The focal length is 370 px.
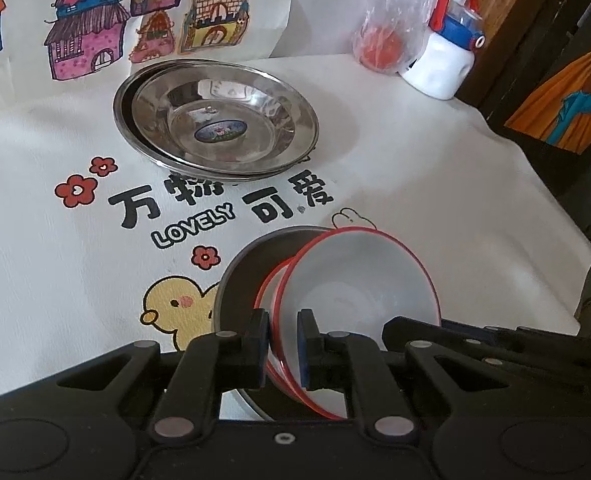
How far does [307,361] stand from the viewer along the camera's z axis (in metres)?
0.105

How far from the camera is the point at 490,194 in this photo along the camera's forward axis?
1.389ft

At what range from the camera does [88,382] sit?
74 millimetres

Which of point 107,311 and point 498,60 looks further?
point 498,60

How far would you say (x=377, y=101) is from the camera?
0.460 m

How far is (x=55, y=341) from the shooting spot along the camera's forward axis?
17.1 cm

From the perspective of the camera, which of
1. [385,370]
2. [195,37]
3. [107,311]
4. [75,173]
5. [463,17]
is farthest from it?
[463,17]

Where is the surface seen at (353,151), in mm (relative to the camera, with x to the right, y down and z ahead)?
(58, -88, 369)

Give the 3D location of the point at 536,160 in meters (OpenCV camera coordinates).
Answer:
(0.798, -0.253, 1.035)

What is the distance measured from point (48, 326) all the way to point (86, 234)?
67 millimetres

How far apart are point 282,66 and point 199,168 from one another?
0.258 m

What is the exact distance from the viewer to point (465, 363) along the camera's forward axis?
8.3 centimetres

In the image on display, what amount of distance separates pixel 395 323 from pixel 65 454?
15.3cm

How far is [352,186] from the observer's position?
33.6 cm

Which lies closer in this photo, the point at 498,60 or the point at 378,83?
the point at 378,83

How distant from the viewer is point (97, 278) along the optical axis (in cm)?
20.3

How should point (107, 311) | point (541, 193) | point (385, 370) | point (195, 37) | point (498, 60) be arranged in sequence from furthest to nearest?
point (498, 60), point (541, 193), point (195, 37), point (107, 311), point (385, 370)

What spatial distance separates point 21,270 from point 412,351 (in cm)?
21.8

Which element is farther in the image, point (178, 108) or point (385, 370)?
point (178, 108)

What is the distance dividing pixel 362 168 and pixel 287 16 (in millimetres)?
214

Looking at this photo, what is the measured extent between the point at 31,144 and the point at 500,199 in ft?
1.664

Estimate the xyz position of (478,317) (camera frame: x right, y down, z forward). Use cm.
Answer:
(16.0, 6.8, 29.5)

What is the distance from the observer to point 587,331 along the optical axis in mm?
1241
